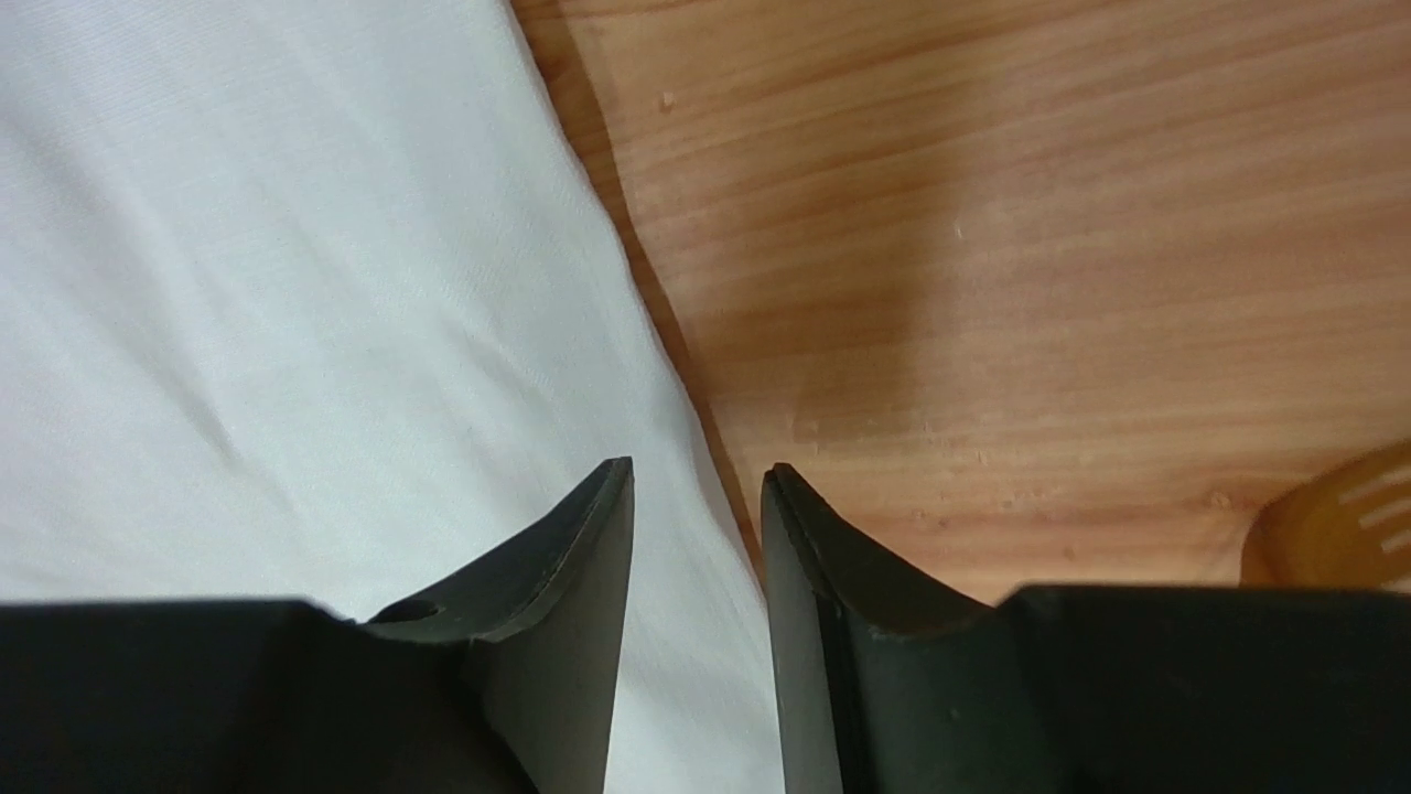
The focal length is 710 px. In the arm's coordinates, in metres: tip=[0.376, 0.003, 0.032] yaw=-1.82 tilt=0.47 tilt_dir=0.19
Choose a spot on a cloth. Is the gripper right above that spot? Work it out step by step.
Cloth: pixel (331, 351)
Going straight down, the gripper lands at: (710, 437)
Error right in the image ~ -0.096 m
Error up in the image ~ 0.014 m
Image right, in the arm's axes = (cos(yaw), sin(yaw)) = (cos(-1.82), sin(-1.82)) = (-0.247, -0.969)
Image up, in the arm's axes = (-sin(yaw), cos(yaw)) = (0.969, -0.247)
Move = error right * image right + error up * image up = -0.096 * (-0.247, -0.969) + 0.014 * (0.969, -0.247) = (0.037, 0.090) m
Goal = tip + move = (0.376, 0.003) + (0.037, 0.090) = (0.413, 0.093) m
Distance to move = sqrt(0.037**2 + 0.090**2) = 0.097 m
Lined up (within 0.02 m)? 0.097 >= 0.02, so no
